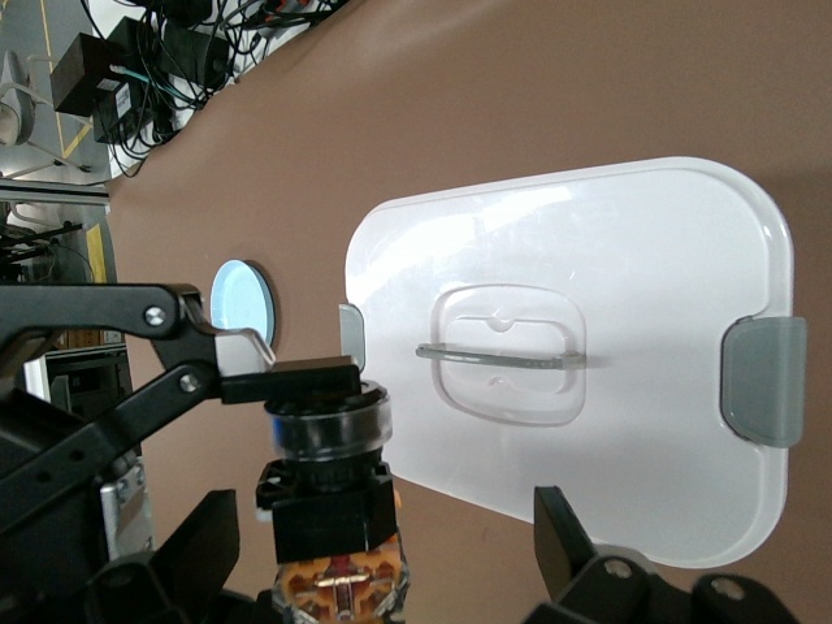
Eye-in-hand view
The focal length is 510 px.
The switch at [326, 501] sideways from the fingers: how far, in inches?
0.5 left
